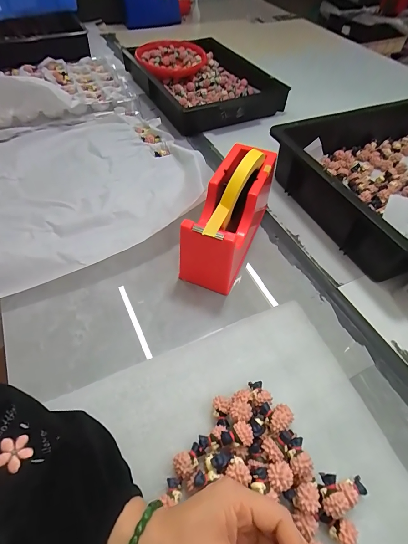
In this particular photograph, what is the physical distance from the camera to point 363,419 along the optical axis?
31.5 centimetres

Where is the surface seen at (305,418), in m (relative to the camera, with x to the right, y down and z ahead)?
(0.105, 0.150, 0.310)

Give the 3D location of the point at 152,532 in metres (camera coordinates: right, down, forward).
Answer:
(-0.034, 0.172, 0.199)

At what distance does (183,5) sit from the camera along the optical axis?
48.74 inches

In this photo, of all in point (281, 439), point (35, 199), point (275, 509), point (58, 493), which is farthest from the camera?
point (35, 199)

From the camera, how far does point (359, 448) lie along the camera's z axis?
0.295m

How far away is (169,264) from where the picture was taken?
1.428ft

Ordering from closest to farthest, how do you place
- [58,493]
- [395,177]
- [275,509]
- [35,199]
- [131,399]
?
[275,509], [58,493], [131,399], [35,199], [395,177]

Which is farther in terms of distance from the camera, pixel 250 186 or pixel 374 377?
pixel 250 186

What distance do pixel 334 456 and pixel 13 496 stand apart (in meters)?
0.271

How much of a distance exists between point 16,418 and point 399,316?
441mm

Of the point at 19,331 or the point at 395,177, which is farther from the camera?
the point at 395,177

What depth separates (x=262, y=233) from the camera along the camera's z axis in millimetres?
486

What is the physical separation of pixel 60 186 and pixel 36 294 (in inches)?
7.50

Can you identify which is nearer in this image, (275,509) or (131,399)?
(275,509)

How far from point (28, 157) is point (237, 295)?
1.472 feet

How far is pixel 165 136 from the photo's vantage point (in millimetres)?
595

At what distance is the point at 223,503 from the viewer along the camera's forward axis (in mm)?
203

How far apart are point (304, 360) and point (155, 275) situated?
223 mm

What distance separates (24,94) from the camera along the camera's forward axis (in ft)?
1.904

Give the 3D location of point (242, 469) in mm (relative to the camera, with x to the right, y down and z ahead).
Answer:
(31, 163, 248)

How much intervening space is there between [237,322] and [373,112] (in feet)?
1.648

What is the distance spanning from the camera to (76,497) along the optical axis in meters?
0.225
